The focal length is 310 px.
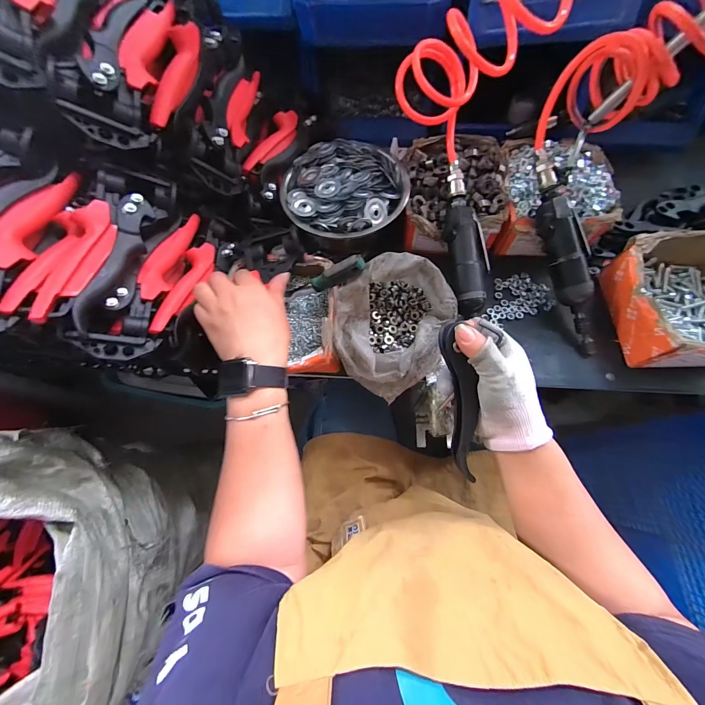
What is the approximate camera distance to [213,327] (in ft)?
1.059

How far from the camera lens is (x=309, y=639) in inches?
7.92

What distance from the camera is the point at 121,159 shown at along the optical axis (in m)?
0.343

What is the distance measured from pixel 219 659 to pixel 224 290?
299mm

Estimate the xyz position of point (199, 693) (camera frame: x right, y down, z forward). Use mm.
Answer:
(-92, 204, 183)

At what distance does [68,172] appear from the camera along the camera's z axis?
1.076ft

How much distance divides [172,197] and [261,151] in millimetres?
155

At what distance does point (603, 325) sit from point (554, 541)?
0.312 metres

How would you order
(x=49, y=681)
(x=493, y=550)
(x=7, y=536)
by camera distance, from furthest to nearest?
(x=7, y=536) > (x=49, y=681) > (x=493, y=550)

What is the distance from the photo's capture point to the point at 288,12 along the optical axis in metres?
0.421

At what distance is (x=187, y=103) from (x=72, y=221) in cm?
19.5

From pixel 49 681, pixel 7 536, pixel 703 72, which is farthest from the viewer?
pixel 7 536

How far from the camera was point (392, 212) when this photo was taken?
43.0 centimetres

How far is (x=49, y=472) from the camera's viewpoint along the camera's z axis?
475 millimetres

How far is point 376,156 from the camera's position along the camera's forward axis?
0.455 meters

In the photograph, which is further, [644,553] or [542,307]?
[644,553]

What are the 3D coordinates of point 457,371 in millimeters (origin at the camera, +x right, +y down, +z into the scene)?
(99, 18, 288)

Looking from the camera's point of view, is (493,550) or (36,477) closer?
(493,550)

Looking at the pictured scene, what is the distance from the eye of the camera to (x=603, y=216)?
0.404 meters

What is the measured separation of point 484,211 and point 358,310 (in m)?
0.230

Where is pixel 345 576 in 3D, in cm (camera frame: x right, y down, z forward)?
(-0.5, 17.8, 24.3)

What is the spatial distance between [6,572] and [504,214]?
3.380 ft

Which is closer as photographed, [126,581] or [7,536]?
[126,581]
